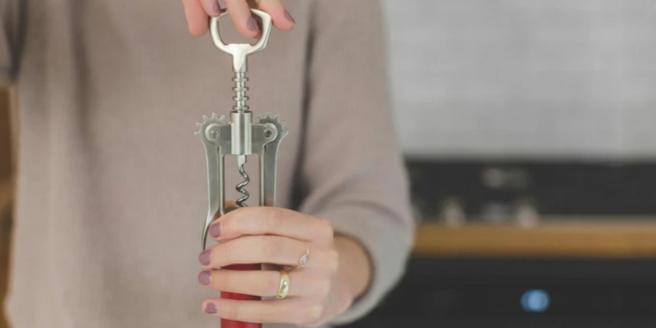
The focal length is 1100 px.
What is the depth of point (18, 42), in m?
1.025
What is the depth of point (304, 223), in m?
0.805
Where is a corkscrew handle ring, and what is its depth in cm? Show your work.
Position in the image: (241, 47)
Edges: (217, 47), (270, 30)
Span in the image = sqrt((270 - 217)**2 + (47 - 30)**2) = 56 px
Physical span ~ 3.8 cm
Distance = focal length * physical span / span in the image = 1100 * 3.8 / 56 = 74.6 cm
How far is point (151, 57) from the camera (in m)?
1.003
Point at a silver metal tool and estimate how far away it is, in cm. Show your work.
Position in the image: (239, 132)
Edges: (204, 248), (252, 9)
Span in the image = sqrt((252 - 204)**2 + (248 - 9)**2) = 244 px
Physical span ~ 16.6 cm
Distance = focal length * physical span / span in the image = 1100 * 16.6 / 244 = 74.8 cm
